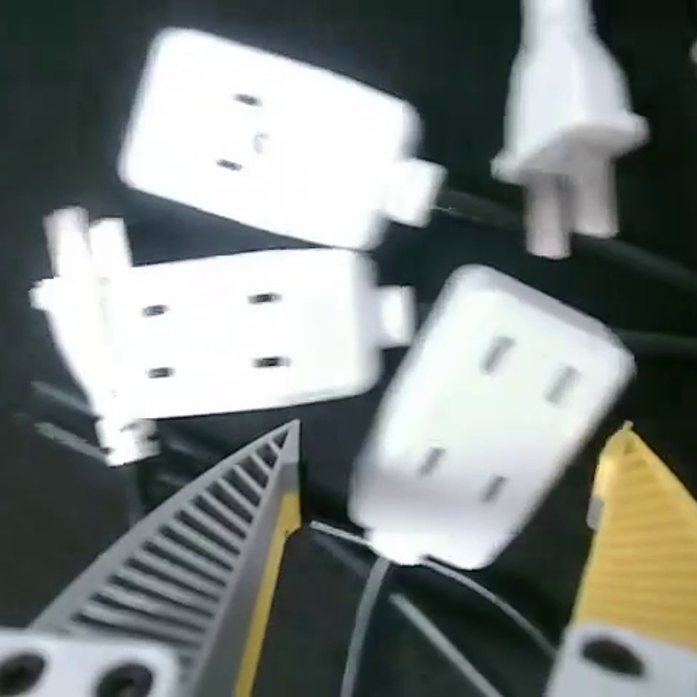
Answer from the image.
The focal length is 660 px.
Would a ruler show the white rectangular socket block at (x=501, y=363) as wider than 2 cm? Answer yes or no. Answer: Yes
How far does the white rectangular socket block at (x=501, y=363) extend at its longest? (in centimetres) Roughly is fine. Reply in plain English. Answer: Best guess, 5 cm.
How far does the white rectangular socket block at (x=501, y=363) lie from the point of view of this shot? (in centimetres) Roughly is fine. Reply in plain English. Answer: I'd estimate 11 cm.
